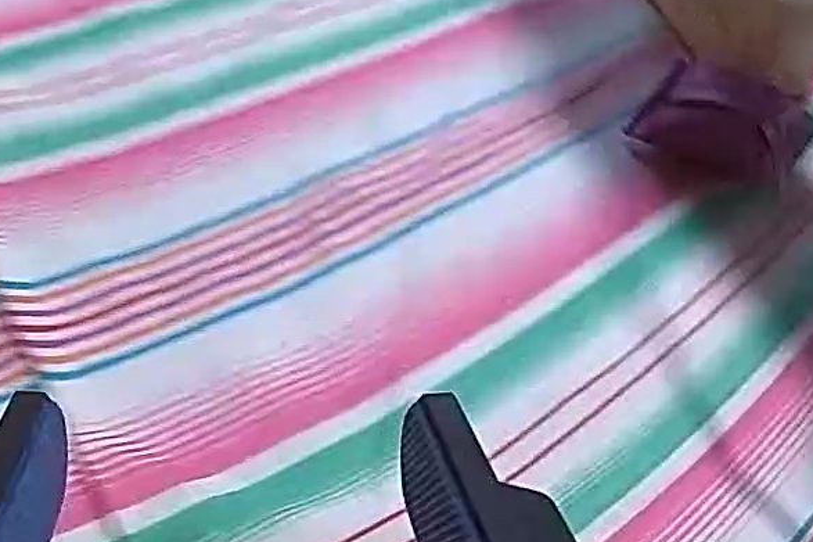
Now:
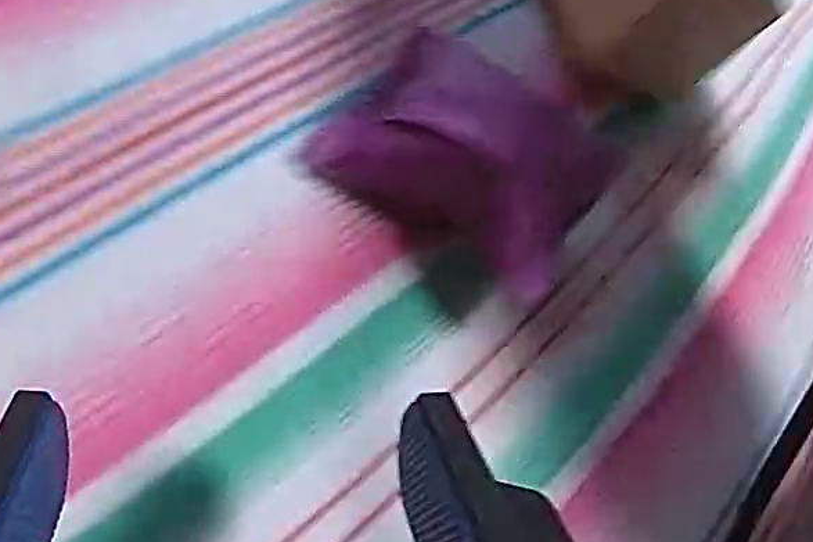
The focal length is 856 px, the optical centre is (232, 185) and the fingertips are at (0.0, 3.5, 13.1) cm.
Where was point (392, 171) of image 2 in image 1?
[689, 134]
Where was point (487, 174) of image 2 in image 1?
[758, 126]
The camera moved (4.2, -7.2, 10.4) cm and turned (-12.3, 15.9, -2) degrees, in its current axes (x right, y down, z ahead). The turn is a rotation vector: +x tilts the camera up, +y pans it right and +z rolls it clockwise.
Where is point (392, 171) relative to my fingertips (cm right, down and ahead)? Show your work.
Match in image 1: (689, 134)
Lens distortion: large, but it mostly cancels out here
With the camera's turn undone = (689, 134) rotated by (12.3, -15.9, 2) degrees = (430, -31)
Parallax in y = -31 - 171 = -202 px
Pixels from centre = -31 - 185 = -216 px
Depth = (focal length · move down - pixels from centre · move ahead) / parallax = (856 · (-7.2) - (-216) · 10.4) / (-202) = (-6163.2 - (-2246.4)) / (-202) = -3916.8 / (-202) = 19.4 cm
Right of the camera = (x - centre x) · depth / focal length = (392 - 232) · 19.4 / 856 = 3.6 cm
Down from the camera = (y - centre y) · depth / focal length = (171 - 185) · 19.4 / 856 = -0.3 cm
From the fingertips = (right, down, depth) - fingertips = (3.6, -0.3, 19.4) - (0.0, 3.5, 13.1) = (3.6, -3.8, 6.3) cm
Between the fingers? no
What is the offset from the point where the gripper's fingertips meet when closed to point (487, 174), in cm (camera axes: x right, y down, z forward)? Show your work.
Match in image 1: (758, 126)
Lens distortion: large, but it mostly cancels out here
With the camera's turn undone = (758, 126) rotated by (12.3, -15.9, 2) degrees = (488, -34)
Parallax in y = -34 - 174 = -208 px
Pixels from centre = -34 - 185 = -219 px
Depth = (focal length · move down - pixels from centre · move ahead) / parallax = (856 · (-7.2) - (-219) · 10.4) / (-208) = (-6163.2 - (-2277.6)) / (-208) = -3885.6 / (-208) = 18.7 cm
Right of the camera ≈ 5.8 cm
Down from the camera ≈ -0.2 cm
From the fingertips = (right, down, depth) - fingertips = (5.8, -0.2, 18.7) - (0.0, 3.5, 13.1) = (5.8, -3.7, 5.6) cm
Between the fingers? no
